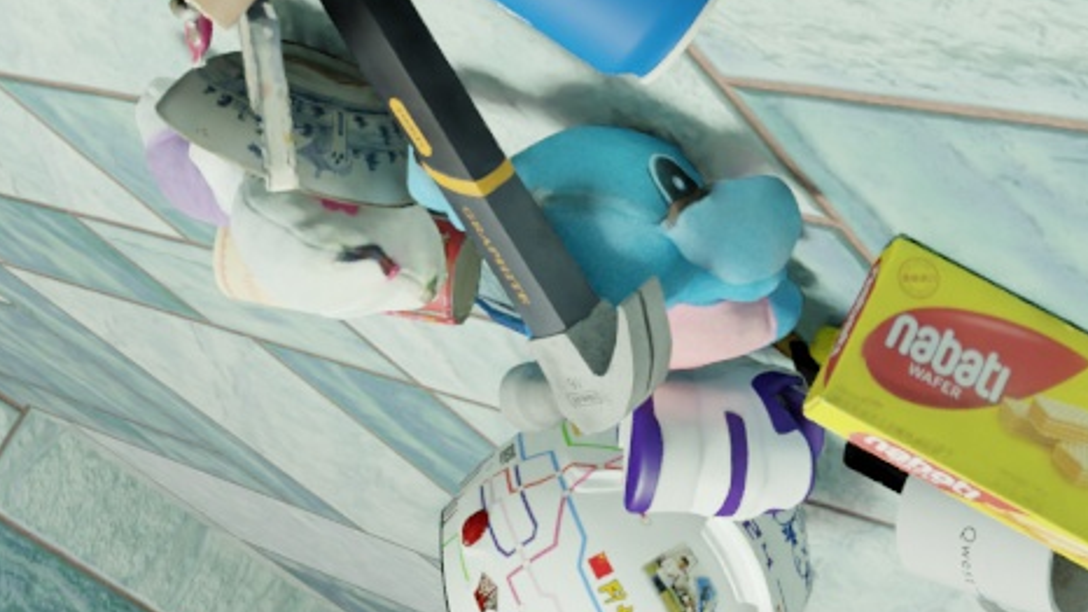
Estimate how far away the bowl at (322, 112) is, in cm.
115.0
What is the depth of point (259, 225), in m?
1.192
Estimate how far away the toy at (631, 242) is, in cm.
108.4
